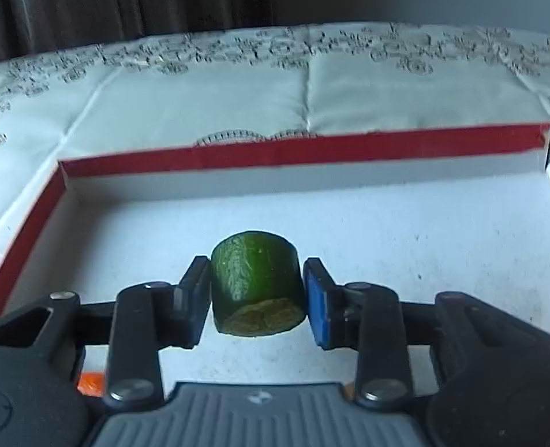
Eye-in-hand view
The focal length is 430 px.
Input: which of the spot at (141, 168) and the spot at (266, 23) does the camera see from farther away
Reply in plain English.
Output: That's the spot at (266, 23).
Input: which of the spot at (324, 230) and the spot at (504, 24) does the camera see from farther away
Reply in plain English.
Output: That's the spot at (504, 24).
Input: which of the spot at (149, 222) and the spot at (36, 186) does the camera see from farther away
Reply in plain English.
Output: That's the spot at (36, 186).
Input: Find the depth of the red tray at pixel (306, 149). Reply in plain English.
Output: 24.2 cm.
